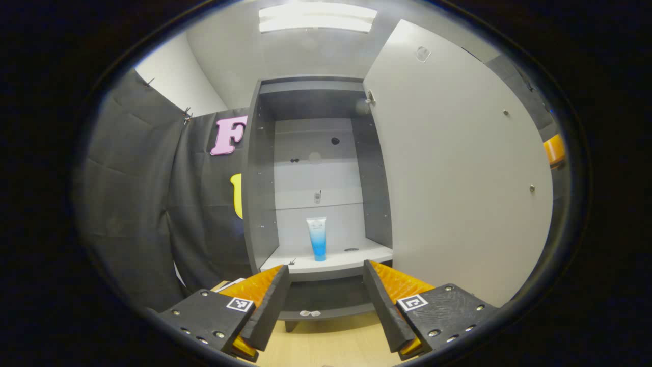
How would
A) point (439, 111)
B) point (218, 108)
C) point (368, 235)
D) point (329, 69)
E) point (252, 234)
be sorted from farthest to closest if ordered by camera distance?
point (218, 108)
point (329, 69)
point (368, 235)
point (252, 234)
point (439, 111)

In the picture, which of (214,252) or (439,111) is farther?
(214,252)

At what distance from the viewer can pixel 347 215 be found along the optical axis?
26.83 inches

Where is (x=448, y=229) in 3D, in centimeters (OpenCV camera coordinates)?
(20.5, 8.4, 20.2)

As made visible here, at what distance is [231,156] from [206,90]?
1.90 metres

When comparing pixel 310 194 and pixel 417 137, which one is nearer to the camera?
pixel 417 137

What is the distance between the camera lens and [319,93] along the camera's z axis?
1.711 feet

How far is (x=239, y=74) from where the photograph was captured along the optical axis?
1627 millimetres

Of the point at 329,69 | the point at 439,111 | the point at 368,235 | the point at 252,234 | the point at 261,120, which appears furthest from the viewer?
the point at 329,69

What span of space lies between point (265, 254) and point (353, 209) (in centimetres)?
42.3

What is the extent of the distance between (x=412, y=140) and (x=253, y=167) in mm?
401

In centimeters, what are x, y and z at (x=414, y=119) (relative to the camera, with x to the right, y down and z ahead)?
(18.6, -15.4, 27.3)

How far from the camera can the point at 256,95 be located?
1.374 ft

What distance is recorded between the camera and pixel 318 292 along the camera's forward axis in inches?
19.17

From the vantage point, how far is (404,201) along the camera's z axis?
0.34 metres

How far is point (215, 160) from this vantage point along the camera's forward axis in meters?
0.91

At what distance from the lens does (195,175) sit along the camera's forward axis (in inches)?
33.29

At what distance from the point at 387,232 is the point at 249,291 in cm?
45.4

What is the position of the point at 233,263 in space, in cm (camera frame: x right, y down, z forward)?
(-56.1, 55.0, 77.4)

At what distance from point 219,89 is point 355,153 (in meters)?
2.72

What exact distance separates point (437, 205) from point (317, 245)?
1.048 feet

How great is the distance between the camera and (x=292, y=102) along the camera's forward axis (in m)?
0.57
